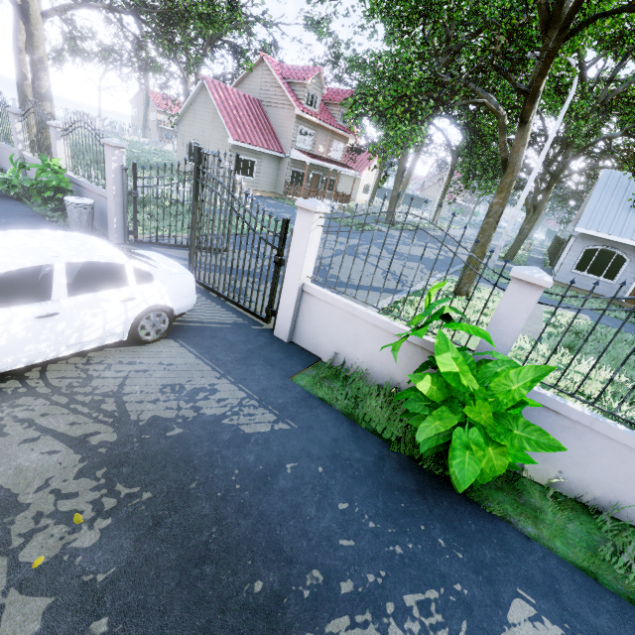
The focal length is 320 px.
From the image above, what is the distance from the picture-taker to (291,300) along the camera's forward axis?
5.78 metres

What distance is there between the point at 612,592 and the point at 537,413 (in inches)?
69.5

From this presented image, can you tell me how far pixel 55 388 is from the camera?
12.7ft

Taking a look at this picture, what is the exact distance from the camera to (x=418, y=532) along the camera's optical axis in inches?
129

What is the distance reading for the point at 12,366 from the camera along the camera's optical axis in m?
3.70

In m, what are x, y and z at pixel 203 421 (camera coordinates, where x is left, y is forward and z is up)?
(1.41, 3.94, -1.29)

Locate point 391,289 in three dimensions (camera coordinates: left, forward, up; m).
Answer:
(-2.55, 10.96, 0.98)

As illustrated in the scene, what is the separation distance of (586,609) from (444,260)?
17484 millimetres

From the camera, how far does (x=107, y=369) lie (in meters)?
4.36

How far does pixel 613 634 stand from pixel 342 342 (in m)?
4.20

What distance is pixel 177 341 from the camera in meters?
5.31

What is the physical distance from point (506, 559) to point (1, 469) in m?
4.94

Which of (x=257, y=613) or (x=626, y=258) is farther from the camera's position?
(x=626, y=258)

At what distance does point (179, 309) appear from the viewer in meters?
5.27

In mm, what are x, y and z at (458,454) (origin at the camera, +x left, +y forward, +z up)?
(-1221, 2742, -1187)

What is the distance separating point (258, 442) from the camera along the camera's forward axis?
3.84 meters

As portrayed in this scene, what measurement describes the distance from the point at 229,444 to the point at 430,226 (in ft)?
124

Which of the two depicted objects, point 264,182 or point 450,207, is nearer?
point 264,182

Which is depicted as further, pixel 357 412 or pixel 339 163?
pixel 339 163

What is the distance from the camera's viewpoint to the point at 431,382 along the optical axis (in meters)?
2.97

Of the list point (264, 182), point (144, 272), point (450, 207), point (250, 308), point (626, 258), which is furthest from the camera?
point (450, 207)

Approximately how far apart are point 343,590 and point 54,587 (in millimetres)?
2173

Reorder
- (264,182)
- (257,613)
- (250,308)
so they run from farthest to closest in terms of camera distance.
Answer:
(264,182)
(250,308)
(257,613)
